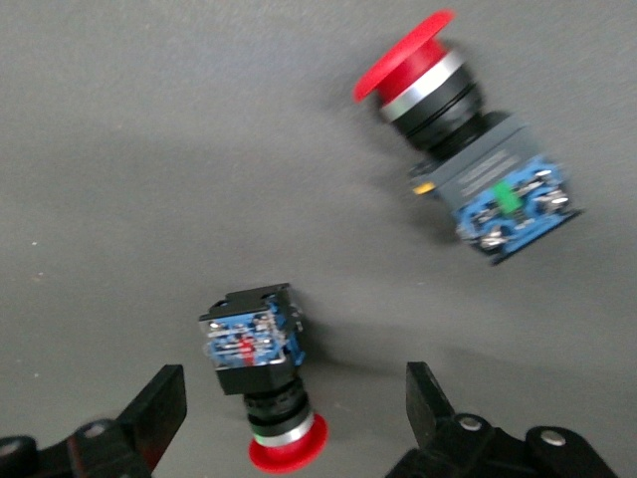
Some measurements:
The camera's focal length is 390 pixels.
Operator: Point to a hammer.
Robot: hammer not found
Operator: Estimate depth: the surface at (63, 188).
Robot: about 19 cm
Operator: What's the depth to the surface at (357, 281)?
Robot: about 17 cm
